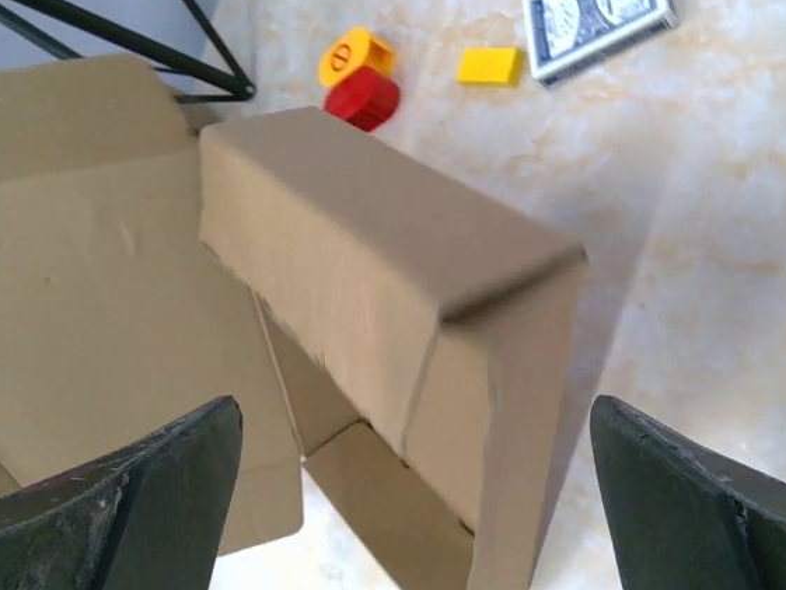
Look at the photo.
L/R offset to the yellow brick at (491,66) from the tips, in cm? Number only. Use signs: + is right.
4.8
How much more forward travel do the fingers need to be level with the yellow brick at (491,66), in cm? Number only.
34.5
